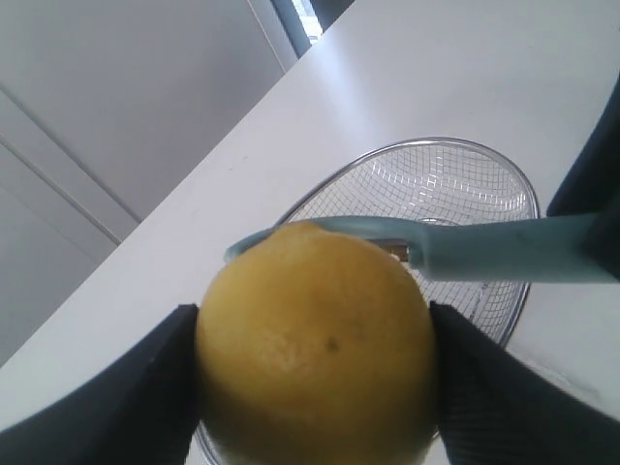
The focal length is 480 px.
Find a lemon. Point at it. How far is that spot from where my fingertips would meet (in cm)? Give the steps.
Where the fingertips would meet: at (314, 338), depth ~ 12.0 cm
Lemon: at (315, 336), depth ~ 9.0 cm
Ahead = object depth - fingertip depth = 9.0 - 12.0 = -3.0 cm
Right of the fingertips ~ 0.0 cm
Down from the fingertips ~ -0.8 cm
Straight-line distance = sqrt(ahead**2 + right**2 + down**2) = sqrt((-3.0)**2 + 0.0**2 + (-0.8)**2) = 3.1 cm
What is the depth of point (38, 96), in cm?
89.4
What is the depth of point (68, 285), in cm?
103.4
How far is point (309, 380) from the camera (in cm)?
8.8
